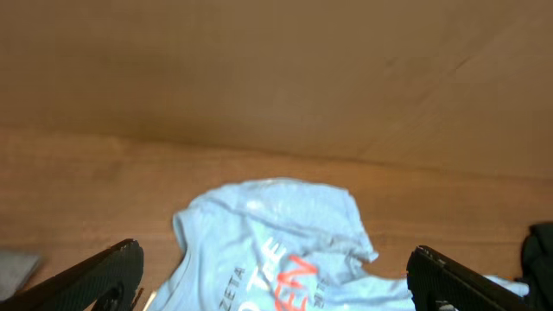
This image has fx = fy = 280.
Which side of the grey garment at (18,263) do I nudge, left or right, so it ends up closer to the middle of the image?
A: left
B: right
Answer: A
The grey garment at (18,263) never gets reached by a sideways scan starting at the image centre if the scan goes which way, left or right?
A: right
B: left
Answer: A
